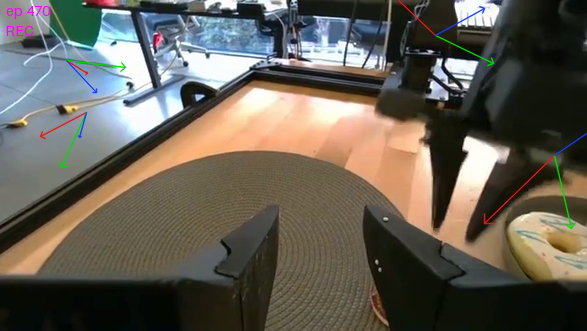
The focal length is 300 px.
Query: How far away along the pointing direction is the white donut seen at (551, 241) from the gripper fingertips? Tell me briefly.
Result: Close to 14.3 centimeters.
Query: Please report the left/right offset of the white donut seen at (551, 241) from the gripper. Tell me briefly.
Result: Best guess: 23.1 centimeters to the right.
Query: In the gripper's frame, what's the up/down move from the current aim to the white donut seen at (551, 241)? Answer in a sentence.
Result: Move 10.4 centimeters down.
